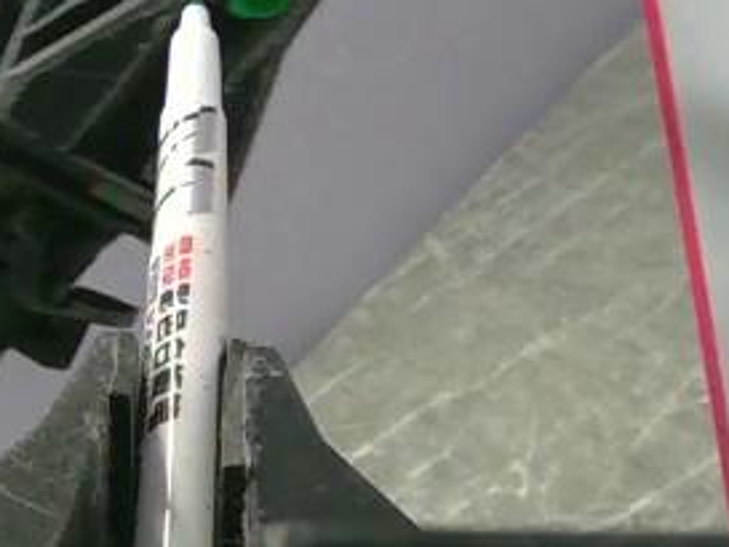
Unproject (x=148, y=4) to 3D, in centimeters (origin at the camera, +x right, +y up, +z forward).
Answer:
(-4.3, 5.4, 22.6)

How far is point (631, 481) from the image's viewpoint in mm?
509

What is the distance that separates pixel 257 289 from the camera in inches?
30.69

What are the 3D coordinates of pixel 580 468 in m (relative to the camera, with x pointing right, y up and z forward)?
(0.094, -0.087, 0.535)

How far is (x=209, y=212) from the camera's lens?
0.155 m

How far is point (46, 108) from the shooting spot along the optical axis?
9.71 inches

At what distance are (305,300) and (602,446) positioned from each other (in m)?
0.302

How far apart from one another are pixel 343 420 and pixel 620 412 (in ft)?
0.677

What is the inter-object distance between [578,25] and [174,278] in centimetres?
68.7

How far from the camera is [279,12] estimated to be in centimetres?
22.0

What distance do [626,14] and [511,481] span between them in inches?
14.88

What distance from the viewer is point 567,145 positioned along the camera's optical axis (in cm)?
73.2

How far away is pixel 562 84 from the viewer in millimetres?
800

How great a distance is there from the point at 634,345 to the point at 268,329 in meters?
0.297

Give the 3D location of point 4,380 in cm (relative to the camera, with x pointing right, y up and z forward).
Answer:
(-24.2, -7.1, 75.6)

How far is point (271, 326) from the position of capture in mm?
791

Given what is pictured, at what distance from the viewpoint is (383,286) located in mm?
781
